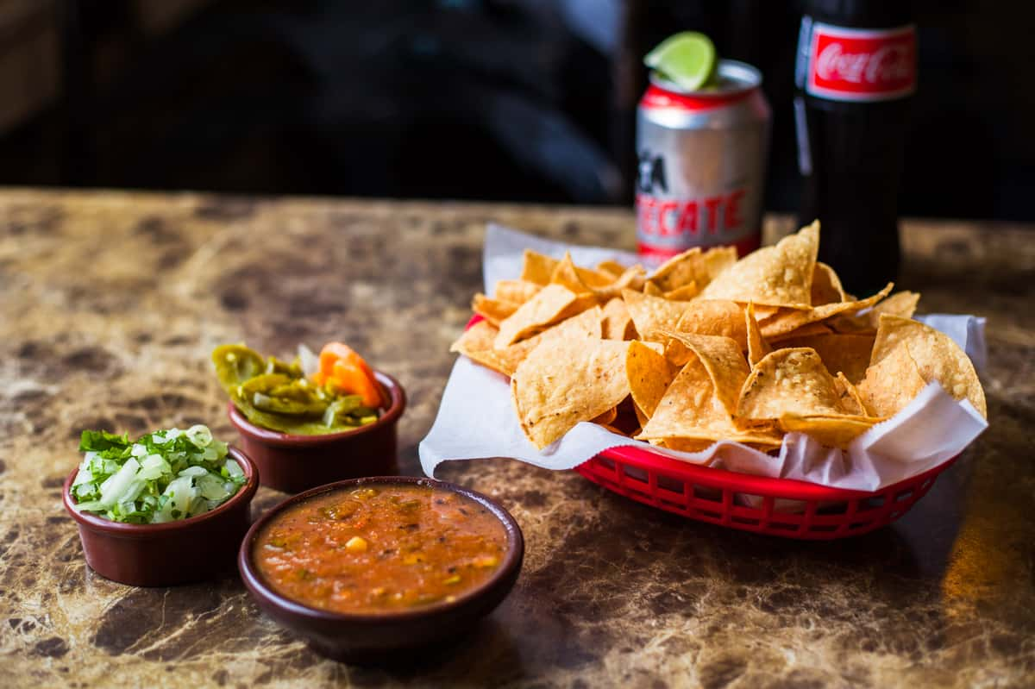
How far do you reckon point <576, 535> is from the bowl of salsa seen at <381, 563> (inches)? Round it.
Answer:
4
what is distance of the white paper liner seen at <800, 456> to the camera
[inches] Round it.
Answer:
25
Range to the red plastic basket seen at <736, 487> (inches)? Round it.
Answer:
25
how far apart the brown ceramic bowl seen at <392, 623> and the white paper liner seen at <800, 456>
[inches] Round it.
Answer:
7
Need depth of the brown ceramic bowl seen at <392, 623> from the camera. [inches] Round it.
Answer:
23
